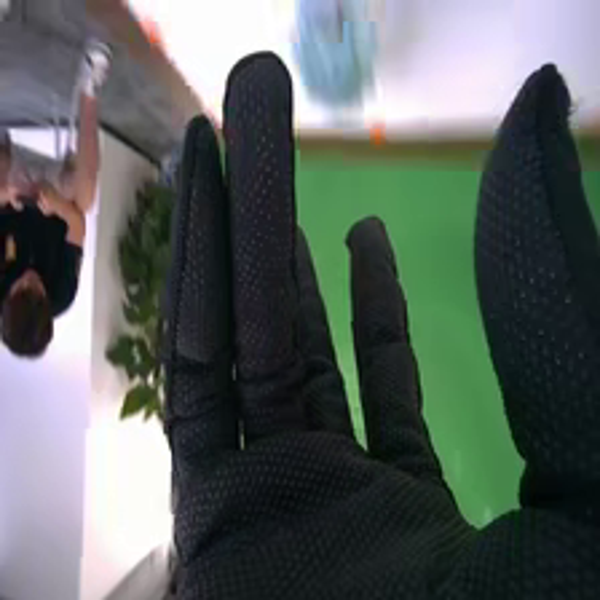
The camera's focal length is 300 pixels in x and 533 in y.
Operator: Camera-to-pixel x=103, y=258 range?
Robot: Approximately 2.76 m.
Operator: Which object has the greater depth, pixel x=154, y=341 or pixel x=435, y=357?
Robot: Farther: pixel x=154, y=341
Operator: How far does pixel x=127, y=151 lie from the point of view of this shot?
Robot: Pixel x=127, y=151 sits about 2.97 m away.
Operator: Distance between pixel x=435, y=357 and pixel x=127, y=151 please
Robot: approx 3.06 m
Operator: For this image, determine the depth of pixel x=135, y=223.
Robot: That's 2.94 m.
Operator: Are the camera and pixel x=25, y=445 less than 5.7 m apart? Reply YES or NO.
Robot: YES
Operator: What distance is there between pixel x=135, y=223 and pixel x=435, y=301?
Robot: That's roughly 2.85 m.
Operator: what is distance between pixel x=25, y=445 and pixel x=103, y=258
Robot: The distance is about 1.17 m.
